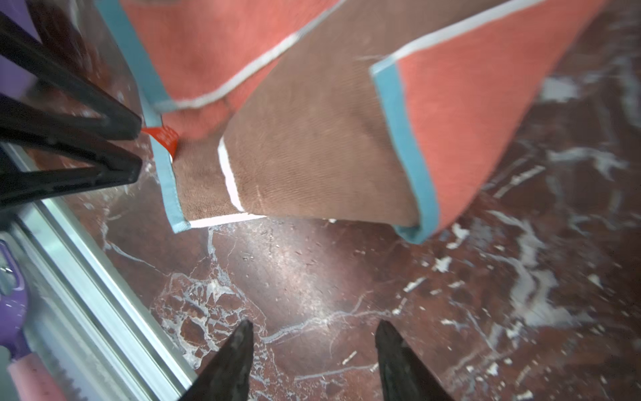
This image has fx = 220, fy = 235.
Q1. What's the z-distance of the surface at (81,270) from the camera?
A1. 20.3 centimetres

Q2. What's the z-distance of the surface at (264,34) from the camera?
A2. 15.3 centimetres

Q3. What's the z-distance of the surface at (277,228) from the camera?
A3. 17.4 centimetres

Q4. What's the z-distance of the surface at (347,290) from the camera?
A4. 17.2 centimetres

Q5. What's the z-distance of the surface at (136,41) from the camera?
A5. 15.4 centimetres

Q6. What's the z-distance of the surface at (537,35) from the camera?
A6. 12.7 centimetres

